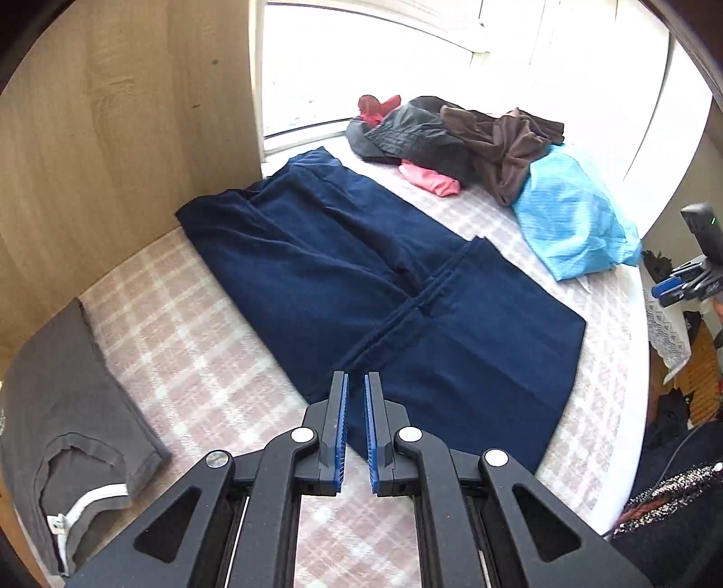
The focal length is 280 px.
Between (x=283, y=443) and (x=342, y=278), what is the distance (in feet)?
0.713

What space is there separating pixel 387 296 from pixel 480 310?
107 millimetres

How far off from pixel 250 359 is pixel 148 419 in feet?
0.387

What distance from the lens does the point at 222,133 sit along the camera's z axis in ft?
0.952

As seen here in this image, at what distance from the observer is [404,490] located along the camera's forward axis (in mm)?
72

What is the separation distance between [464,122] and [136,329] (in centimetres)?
58.3

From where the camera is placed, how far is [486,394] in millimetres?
229

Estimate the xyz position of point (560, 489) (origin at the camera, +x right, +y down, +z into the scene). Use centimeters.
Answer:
(20.7, 18.7, 17.9)

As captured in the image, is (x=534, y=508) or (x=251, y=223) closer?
(x=534, y=508)

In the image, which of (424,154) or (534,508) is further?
(424,154)

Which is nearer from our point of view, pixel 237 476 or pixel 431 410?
pixel 237 476

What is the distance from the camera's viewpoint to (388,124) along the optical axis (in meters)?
0.467

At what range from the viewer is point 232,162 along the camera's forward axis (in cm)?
32.7

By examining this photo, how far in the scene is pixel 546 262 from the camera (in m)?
0.366

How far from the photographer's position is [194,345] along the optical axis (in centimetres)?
22.9

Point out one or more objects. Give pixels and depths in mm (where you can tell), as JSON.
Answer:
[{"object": "wooden wall", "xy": [113, 135]}, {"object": "folded grey garment", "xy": [59, 407]}, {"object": "navy garment", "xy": [361, 271], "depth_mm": 287}, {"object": "plaid bed cover", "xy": [180, 339], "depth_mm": 231}, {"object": "light-blue garment", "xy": [569, 217]}]

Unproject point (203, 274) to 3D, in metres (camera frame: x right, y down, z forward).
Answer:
(-0.176, -0.036, 0.281)

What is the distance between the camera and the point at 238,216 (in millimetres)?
309
